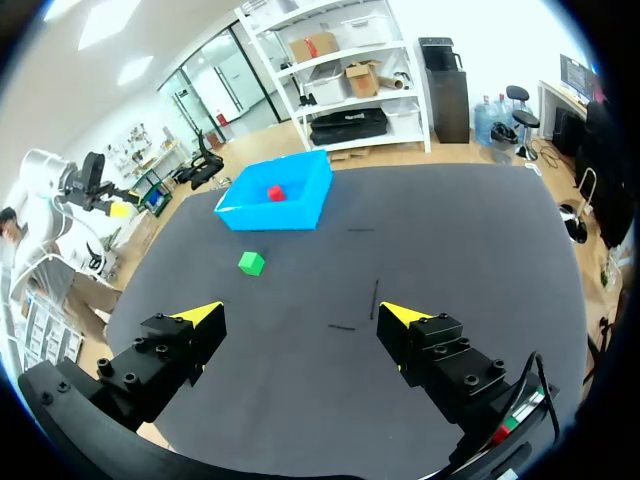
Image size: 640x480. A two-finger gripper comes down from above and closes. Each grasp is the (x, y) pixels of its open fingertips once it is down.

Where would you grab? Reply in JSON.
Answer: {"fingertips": [[245, 283], [261, 250]]}

